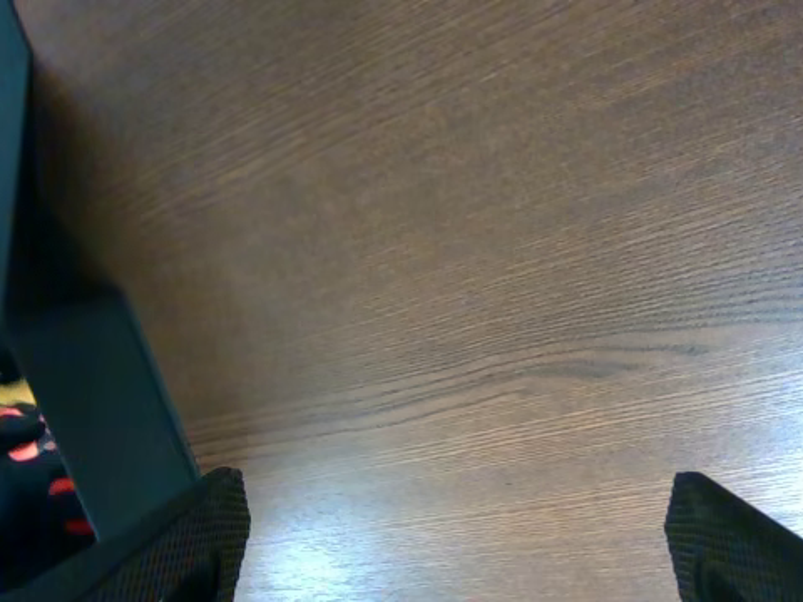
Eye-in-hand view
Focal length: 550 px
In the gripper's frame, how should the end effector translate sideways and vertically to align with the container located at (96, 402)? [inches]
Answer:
Move the gripper 9.2 in to the left and 5.2 in down.
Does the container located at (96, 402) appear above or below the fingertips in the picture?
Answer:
The container located at (96, 402) appears above the fingertips in the picture.
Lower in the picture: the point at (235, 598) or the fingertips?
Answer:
In the picture, the point at (235, 598) appears lower than the fingertips.
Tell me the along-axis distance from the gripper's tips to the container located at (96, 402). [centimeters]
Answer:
The container located at (96, 402) is 21.3 cm ahead.
